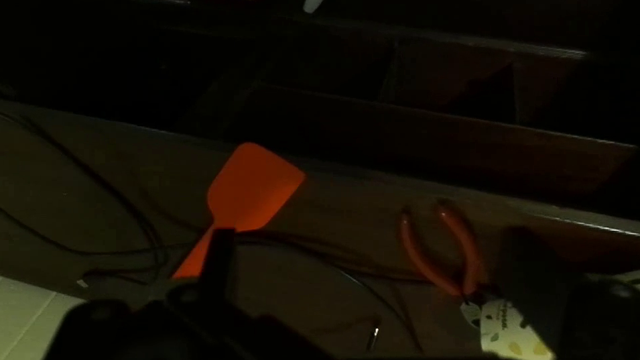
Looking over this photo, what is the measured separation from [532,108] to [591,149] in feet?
0.446

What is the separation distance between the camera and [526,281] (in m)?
0.150

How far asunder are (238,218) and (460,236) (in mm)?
174

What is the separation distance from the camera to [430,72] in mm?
564

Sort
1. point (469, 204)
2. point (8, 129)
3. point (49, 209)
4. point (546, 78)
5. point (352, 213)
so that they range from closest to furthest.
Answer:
point (469, 204) < point (352, 213) < point (8, 129) < point (49, 209) < point (546, 78)

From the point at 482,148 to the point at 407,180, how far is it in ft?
0.433

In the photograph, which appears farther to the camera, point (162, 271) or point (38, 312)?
point (38, 312)

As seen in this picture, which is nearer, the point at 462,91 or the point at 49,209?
the point at 49,209

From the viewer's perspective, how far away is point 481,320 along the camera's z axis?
36.9cm

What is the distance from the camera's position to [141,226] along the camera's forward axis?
0.450 metres

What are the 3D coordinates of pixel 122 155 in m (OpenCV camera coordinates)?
(-0.166, -0.021, 0.402)

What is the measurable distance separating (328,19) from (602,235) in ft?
1.155

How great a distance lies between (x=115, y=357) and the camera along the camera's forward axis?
3.57 inches

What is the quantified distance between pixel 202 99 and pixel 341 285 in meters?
0.209

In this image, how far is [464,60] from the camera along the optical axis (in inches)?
21.54

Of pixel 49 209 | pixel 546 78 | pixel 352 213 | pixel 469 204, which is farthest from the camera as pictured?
pixel 546 78

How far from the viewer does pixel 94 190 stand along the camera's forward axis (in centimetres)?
43.8

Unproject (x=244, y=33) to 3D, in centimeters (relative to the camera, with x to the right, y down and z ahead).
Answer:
(-9.0, -17.4, 58.0)

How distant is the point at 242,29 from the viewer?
578 millimetres

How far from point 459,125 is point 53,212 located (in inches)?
15.73

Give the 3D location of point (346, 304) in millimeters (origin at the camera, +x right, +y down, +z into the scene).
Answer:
(23, 115, 456)

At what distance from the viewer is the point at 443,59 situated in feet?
1.811
